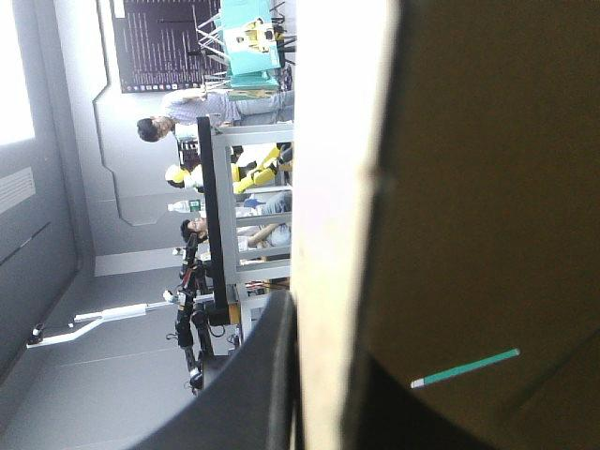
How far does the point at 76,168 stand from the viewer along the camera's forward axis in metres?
5.268

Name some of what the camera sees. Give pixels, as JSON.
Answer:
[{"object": "box", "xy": [487, 187]}]

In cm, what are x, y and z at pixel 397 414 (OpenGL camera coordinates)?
(1.4, -3.0, -6.6)

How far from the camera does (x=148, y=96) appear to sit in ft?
17.443

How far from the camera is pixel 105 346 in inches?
170.97

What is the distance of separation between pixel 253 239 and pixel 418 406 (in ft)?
13.445

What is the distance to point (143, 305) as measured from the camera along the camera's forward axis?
2.237 metres

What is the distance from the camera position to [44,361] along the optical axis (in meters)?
4.127

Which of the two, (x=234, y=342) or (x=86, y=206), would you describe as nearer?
(x=234, y=342)

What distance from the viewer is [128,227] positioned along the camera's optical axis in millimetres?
5755

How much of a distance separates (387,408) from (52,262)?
5.483m

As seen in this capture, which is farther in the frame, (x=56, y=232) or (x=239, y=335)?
(x=56, y=232)

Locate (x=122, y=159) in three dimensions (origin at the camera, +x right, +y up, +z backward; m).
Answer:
(-2.044, 0.496, -5.479)

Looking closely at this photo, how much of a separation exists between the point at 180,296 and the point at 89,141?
392.8 centimetres

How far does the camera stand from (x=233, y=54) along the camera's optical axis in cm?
315.5

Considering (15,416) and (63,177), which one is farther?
(63,177)

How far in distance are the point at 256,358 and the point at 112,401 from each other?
4.220 m

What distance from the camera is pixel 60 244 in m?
5.077
